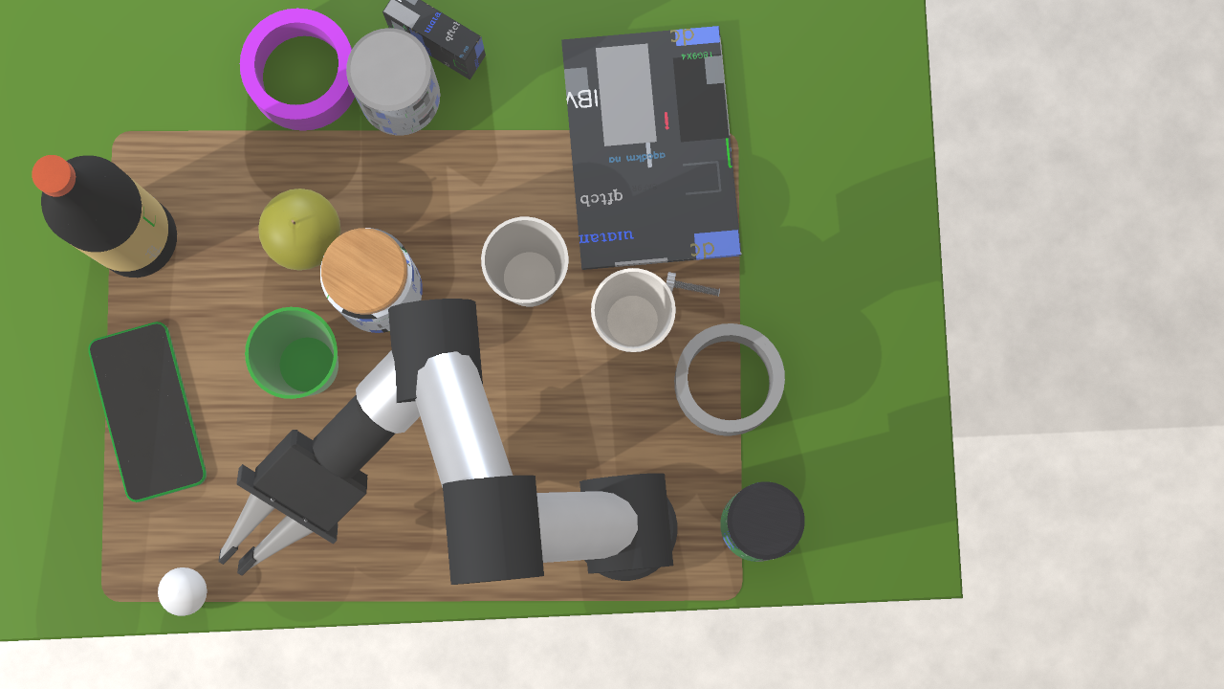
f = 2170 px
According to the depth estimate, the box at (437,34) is 1.94 m from the camera.
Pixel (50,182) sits 1.69 m from the camera.
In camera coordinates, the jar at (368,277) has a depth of 1.85 m.
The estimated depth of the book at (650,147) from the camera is 1.98 m.
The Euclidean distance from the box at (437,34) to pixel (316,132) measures 0.15 m.
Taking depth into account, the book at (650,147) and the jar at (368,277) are 0.30 m apart.
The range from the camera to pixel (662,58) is 1.99 m.
